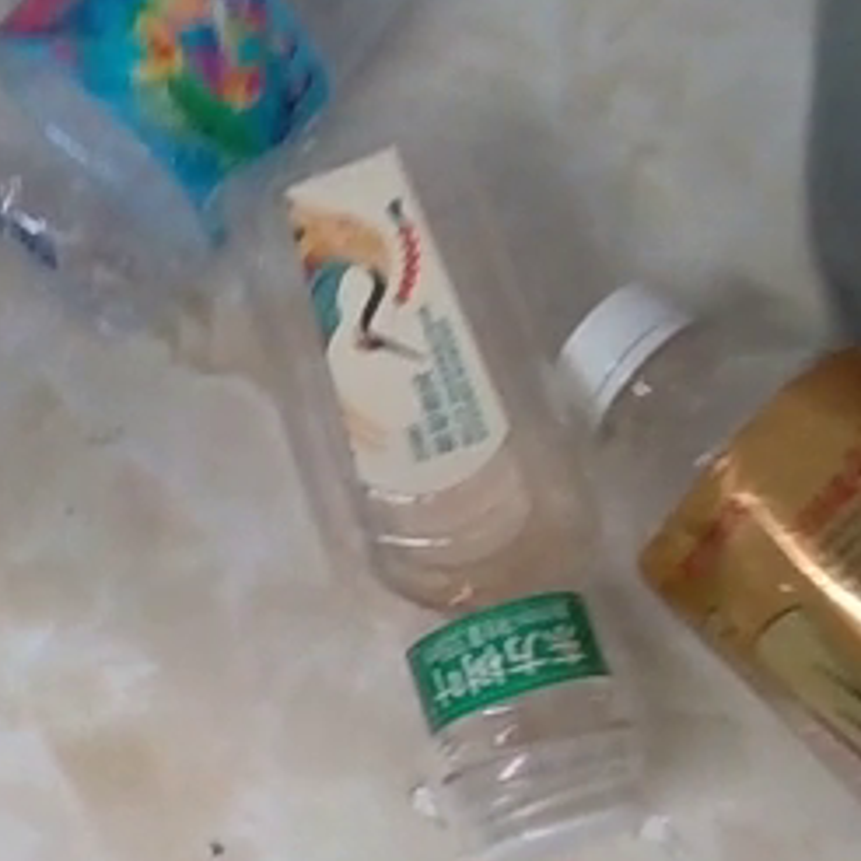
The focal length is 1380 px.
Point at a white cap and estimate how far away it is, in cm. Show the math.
Position in the image: (624, 348)
Edge pixels: (574, 390), (662, 295)
Apparent size = sqrt((662 - 574)^2 + (390 - 295)^2) = 129 px
Physical size ≈ 2.7 cm
Distance from the camera = focal length * physical size / apparent size = 1380 * 2.7 / 129 = 28.9 cm
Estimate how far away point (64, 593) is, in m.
0.35
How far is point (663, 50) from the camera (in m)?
0.35
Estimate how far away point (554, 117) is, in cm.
35.4
